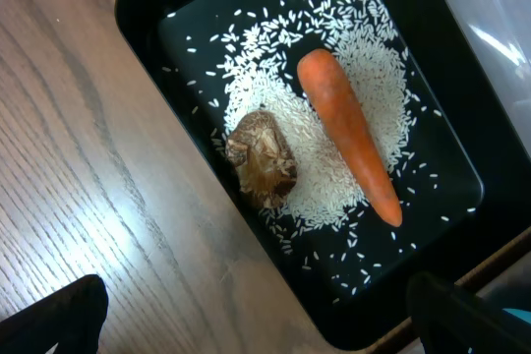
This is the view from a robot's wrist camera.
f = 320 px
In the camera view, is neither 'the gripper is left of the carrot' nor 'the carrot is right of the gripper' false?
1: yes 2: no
1
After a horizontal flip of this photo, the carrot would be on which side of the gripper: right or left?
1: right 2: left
2
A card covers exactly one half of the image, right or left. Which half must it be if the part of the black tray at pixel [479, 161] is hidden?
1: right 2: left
1
